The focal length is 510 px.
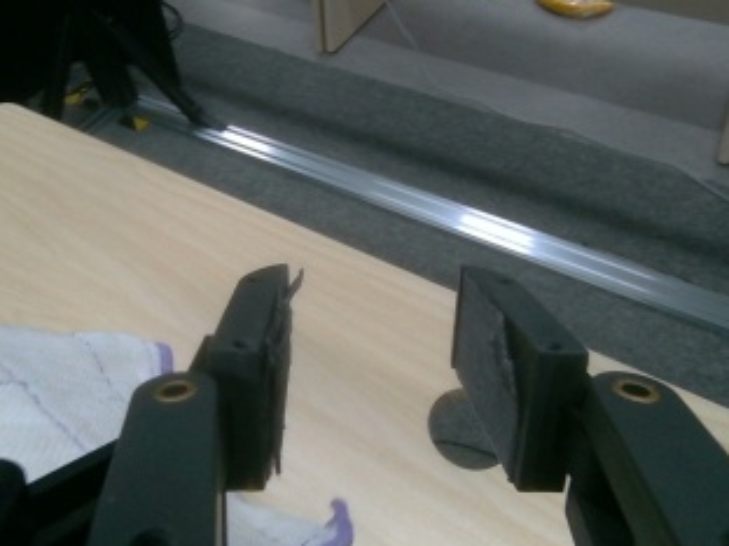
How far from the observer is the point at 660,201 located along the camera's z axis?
4.222 feet

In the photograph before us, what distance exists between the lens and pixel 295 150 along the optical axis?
54.22 inches

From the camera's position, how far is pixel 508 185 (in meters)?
1.319

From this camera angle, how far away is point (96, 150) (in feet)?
1.471

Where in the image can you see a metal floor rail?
(487, 229)

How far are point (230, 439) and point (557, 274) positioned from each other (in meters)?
1.177

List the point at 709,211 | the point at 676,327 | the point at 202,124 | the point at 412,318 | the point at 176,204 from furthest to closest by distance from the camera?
1. the point at 202,124
2. the point at 709,211
3. the point at 676,327
4. the point at 176,204
5. the point at 412,318

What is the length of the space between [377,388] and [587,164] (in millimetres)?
1238

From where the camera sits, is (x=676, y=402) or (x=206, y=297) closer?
(x=676, y=402)

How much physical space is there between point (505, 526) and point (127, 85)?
5.137ft

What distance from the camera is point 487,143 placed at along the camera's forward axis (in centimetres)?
140.8

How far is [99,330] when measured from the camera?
340 mm

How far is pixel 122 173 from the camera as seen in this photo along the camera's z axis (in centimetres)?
43.2

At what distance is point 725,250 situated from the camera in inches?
47.38

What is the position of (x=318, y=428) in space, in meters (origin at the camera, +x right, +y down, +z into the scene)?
(-0.028, 0.094, 0.306)

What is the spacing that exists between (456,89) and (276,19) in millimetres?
724

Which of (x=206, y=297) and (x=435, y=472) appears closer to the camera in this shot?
(x=435, y=472)

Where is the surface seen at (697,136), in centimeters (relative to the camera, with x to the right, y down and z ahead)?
(89.1, -36.8, 142.6)
